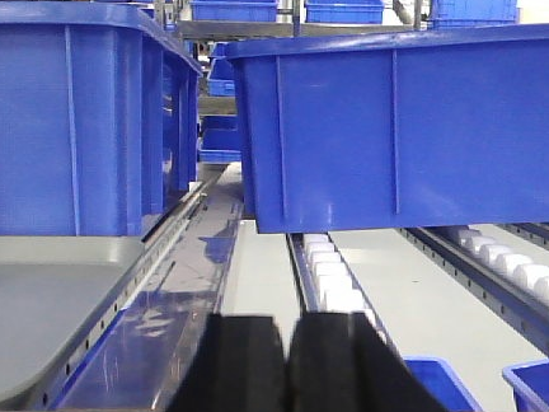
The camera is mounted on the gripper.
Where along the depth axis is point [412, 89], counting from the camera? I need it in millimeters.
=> 540 millimeters
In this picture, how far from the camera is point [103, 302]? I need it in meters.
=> 0.353 meters
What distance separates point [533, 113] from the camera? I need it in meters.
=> 0.544 meters
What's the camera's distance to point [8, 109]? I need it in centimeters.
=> 41.0 centimeters
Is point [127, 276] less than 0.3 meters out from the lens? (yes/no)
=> No
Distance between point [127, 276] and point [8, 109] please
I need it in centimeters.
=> 13.4 centimeters
